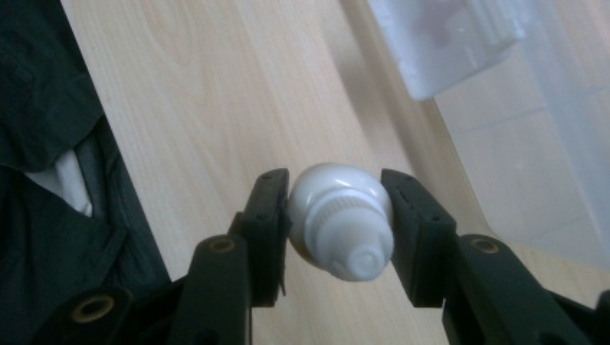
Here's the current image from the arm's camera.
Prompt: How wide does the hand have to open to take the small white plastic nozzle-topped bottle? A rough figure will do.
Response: 3 cm

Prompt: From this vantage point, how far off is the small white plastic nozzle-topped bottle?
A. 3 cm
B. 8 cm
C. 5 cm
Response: B

